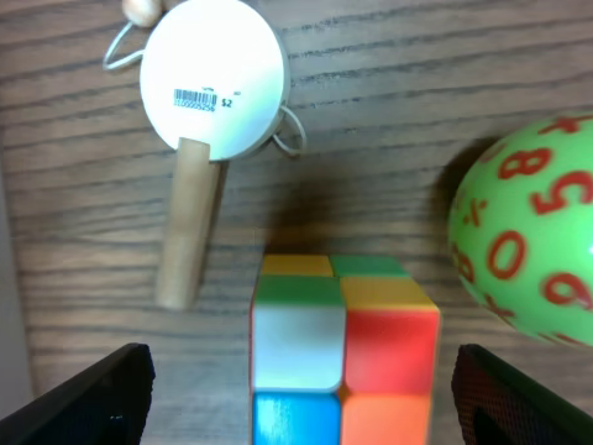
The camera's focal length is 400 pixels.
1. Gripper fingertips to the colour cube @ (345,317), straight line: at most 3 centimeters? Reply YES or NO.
YES
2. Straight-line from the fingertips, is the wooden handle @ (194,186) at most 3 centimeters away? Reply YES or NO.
NO
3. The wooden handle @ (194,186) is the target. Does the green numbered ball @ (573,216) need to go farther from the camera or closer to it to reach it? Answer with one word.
farther
